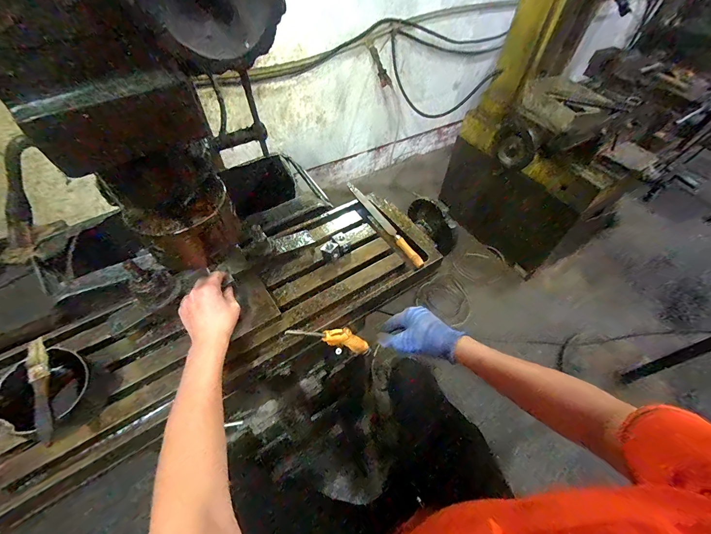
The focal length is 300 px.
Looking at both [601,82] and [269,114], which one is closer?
[601,82]

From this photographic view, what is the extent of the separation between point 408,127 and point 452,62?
0.462m

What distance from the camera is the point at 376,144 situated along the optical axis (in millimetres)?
2061

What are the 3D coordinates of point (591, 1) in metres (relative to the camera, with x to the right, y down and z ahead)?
(0.850, -0.957, 1.089)

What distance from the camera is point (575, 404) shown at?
38.3 cm

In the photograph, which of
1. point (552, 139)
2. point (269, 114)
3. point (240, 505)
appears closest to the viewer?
point (240, 505)

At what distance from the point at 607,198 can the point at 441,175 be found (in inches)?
45.40

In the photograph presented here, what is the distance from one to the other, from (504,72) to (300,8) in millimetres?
927

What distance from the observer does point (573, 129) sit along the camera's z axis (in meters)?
1.018

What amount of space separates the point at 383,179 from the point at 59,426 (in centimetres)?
215.4

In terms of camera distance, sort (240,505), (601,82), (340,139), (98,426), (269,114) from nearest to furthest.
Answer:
(98,426) → (240,505) → (601,82) → (269,114) → (340,139)

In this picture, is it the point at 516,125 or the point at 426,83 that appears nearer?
the point at 516,125

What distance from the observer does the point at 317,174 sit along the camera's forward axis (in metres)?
1.939

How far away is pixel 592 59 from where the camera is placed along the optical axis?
117.8 cm

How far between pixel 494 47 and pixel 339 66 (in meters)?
1.250

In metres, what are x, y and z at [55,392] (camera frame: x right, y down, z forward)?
(-0.395, 0.165, 0.398)

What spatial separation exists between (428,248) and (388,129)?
166.1 centimetres

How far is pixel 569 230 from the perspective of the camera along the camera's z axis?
1.398 meters

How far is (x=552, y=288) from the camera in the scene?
64.56 inches

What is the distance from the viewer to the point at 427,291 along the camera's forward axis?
1.524m

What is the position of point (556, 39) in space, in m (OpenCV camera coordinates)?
(0.860, -0.972, 1.293)

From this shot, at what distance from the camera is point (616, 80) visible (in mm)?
1136

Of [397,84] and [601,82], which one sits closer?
[601,82]
